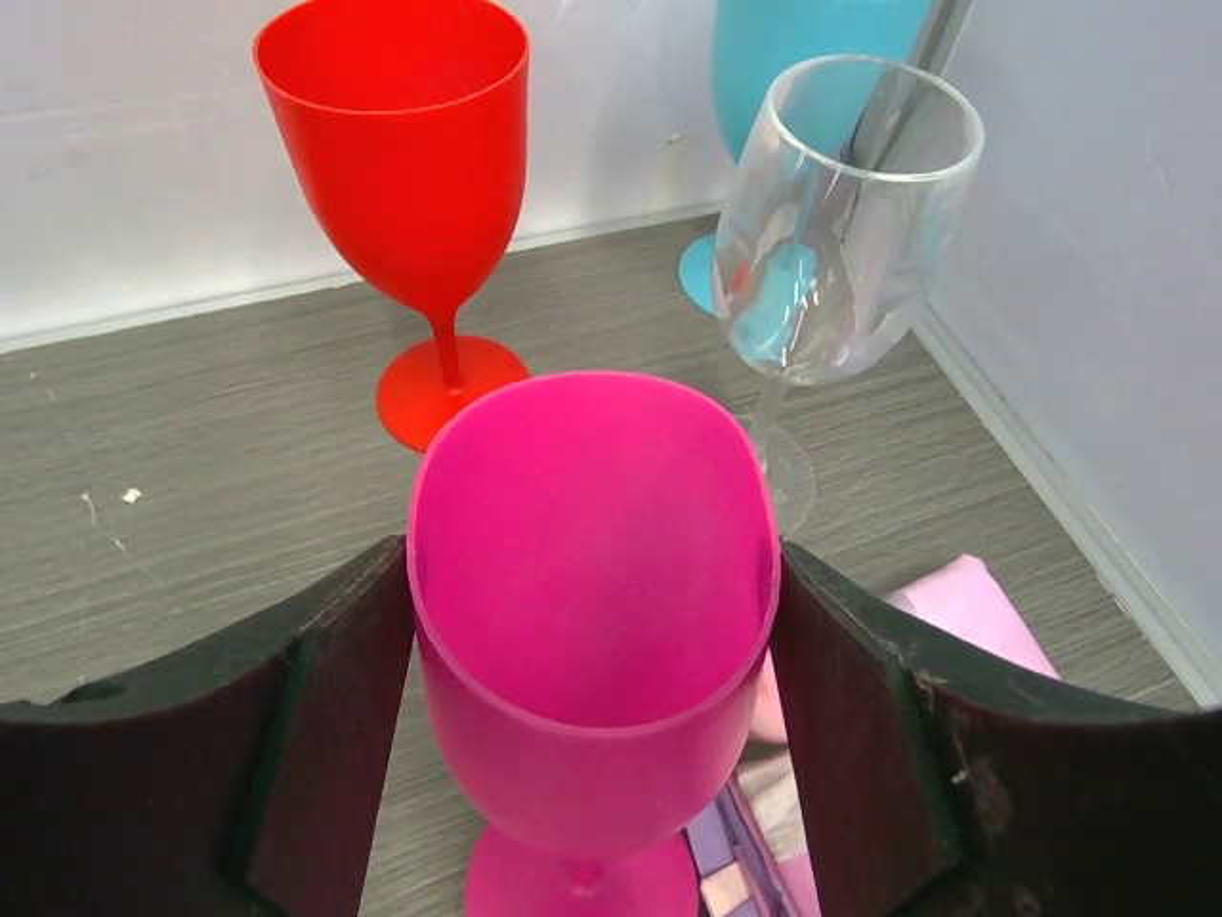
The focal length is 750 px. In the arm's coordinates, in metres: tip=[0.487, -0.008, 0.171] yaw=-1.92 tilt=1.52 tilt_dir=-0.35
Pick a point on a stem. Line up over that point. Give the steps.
Stem: at (443, 325)
Going straight down, the gripper lands at: (584, 646)
Gap right in the picture ~ -0.061 m
Gap up in the picture ~ 0.163 m
Picture right, in the arm's axes = (cos(yaw), sin(yaw)) = (cos(-1.92), sin(-1.92)) = (-0.342, -0.940)
Picture up, in the arm's axes = (-sin(yaw), cos(yaw)) = (0.940, -0.342)
Move = gap right * picture right + gap up * picture up = -0.061 * (-0.342, -0.940) + 0.163 * (0.940, -0.342) = (0.174, 0.002) m
Target = tip + move = (0.487, -0.008) + (0.174, 0.002) = (0.661, -0.006) m
Distance to move = sqrt(0.174**2 + 0.002**2) = 0.174 m
Lined up before the move (within 0.02 m)? 0.174 >= 0.02, so no
